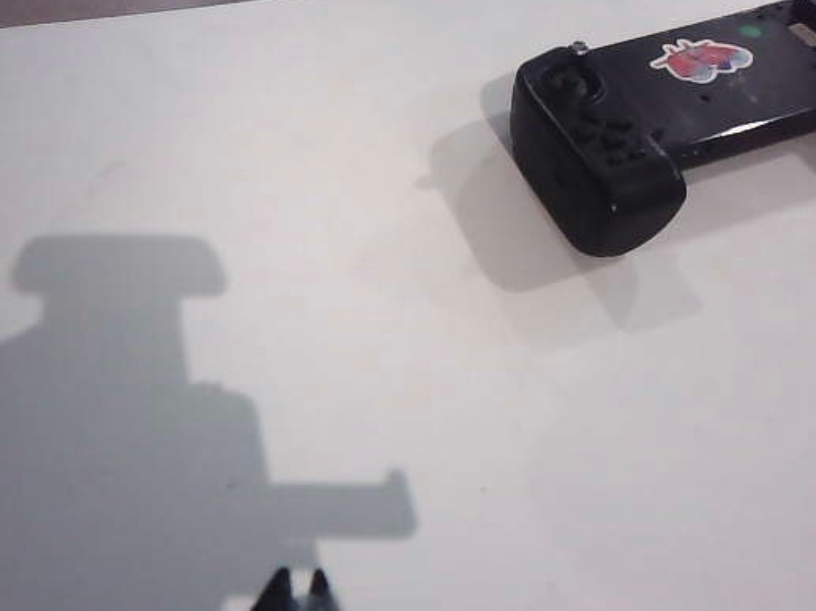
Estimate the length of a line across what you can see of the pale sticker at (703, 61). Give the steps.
Physical span ≈ 4.6 cm
Endpoints: (654, 59), (750, 64)
Span in pixels = sqrt((750 - 654)^2 + (64 - 59)^2) = 96 px
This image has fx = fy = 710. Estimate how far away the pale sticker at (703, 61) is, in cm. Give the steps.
Distance = focal length * physical span / span in pixels = 710 * 4.6 / 96 = 34.0 cm
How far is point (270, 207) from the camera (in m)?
0.35
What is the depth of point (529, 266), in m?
0.33
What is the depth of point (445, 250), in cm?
33.2
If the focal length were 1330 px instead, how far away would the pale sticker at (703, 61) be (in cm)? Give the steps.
Distance = focal length * physical span / span in pixels = 1330 * 4.6 / 96 = 63.7 cm
